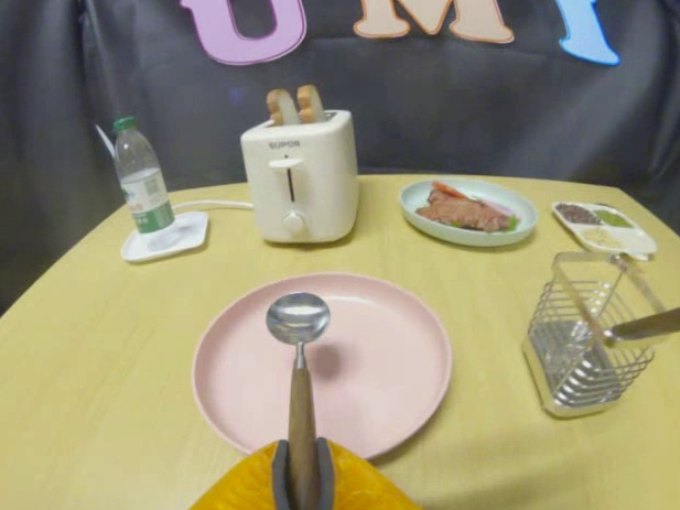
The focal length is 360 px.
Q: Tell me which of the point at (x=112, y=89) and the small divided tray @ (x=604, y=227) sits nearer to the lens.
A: Closer: the small divided tray @ (x=604, y=227)
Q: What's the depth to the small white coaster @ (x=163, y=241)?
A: The camera is 51.5 centimeters from the small white coaster @ (x=163, y=241).
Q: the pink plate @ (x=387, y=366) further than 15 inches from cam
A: no
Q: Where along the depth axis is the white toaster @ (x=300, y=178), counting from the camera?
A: The camera is 42.3 centimeters from the white toaster @ (x=300, y=178).
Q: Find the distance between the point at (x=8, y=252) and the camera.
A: The depth is 55.6 centimeters.
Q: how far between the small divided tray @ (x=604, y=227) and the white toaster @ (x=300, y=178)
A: approx 47.4 centimeters
